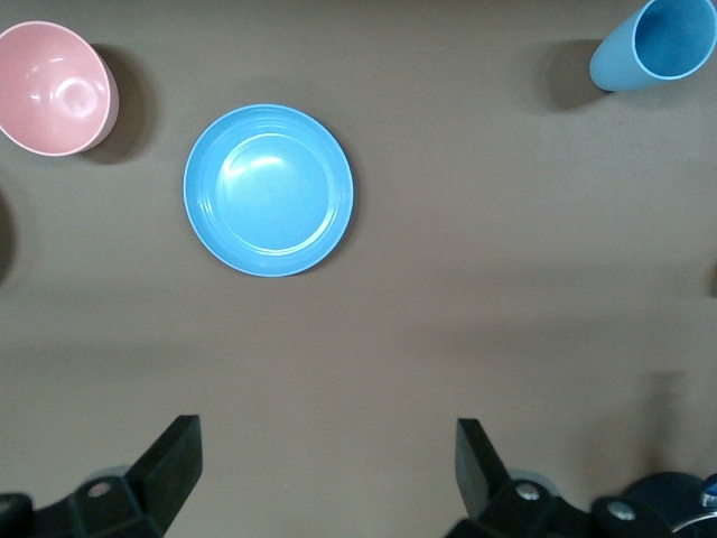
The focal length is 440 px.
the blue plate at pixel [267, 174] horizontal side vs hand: Left.
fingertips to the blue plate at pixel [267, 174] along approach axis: 37.6 cm.
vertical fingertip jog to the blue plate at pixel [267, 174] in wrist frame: Up by 13.3 cm.
